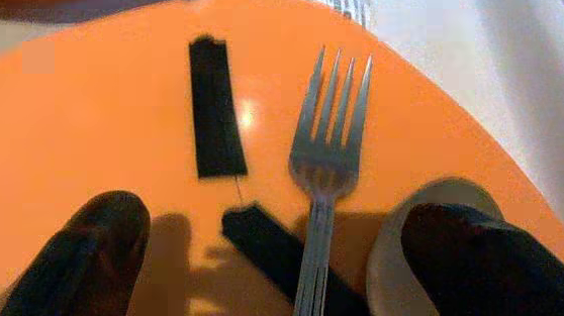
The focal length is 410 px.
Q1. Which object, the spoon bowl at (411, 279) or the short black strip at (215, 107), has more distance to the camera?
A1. The short black strip

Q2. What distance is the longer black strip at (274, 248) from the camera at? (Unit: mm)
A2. 117 mm

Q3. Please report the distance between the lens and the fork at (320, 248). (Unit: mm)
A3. 113 mm

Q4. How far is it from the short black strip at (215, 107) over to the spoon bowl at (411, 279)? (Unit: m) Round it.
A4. 0.08 m

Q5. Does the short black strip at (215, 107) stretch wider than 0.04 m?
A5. No

